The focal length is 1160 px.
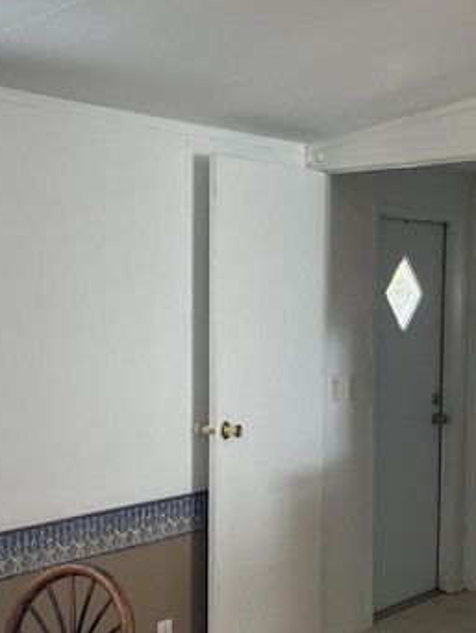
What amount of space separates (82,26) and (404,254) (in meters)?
2.84

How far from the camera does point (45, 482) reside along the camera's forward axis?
3.63 meters

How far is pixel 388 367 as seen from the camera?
217 inches

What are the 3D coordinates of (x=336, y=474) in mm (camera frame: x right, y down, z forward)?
(422, 685, 4963)

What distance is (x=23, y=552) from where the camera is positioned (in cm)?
352

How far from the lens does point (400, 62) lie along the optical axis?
3833 millimetres

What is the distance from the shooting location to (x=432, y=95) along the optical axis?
4.29m

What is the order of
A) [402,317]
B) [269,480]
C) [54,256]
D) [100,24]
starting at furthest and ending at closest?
1. [402,317]
2. [269,480]
3. [54,256]
4. [100,24]

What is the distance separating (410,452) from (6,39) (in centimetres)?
328

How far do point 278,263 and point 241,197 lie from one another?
1.08 feet

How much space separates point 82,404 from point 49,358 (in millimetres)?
220

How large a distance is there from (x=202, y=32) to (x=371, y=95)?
3.53 ft

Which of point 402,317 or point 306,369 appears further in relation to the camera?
point 402,317

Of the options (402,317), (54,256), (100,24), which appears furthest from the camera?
(402,317)

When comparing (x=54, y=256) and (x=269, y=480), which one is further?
(x=269, y=480)

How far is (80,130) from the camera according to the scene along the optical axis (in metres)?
3.80

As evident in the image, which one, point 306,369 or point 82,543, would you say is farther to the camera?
point 306,369

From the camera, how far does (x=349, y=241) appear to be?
201 inches

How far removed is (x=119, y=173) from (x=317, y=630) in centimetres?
206

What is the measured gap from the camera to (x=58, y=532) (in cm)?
365

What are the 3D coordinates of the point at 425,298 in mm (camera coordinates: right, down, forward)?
(925, -81, 5803)

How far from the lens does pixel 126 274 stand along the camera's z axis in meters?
3.97

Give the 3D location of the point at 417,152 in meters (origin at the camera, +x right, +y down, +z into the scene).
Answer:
(0.69, -0.62, 4.55)
